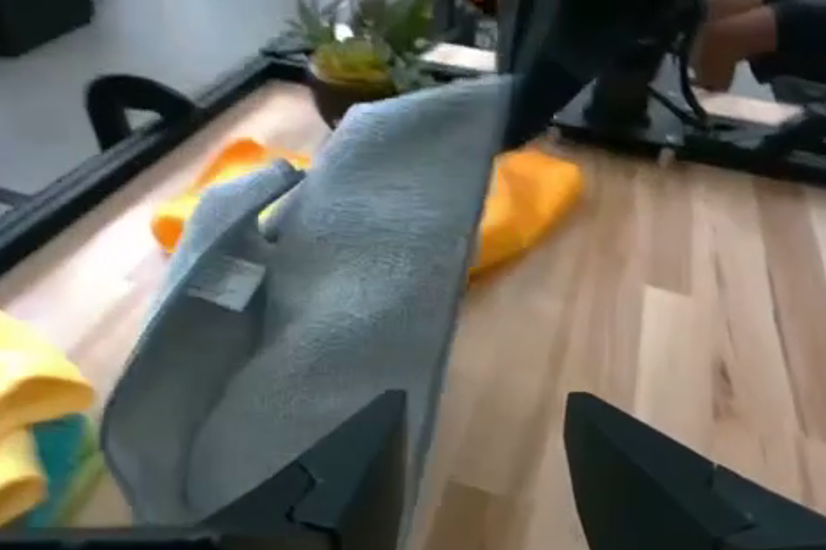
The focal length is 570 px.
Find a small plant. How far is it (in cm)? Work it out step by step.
Location: (368, 46)
Endpoints: (310, 46), (426, 46)
Size in pixels = 426 - 310 = 116 px
Real size ≈ 10.1 cm
Depth = focal length · real size / size in pixels = 570 · 10.1 / 116 = 49.6 cm
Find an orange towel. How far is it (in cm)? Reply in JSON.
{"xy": [536, 181], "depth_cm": 45.7}
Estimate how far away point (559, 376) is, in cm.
33.8
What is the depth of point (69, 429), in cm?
25.5
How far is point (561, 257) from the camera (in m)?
0.421
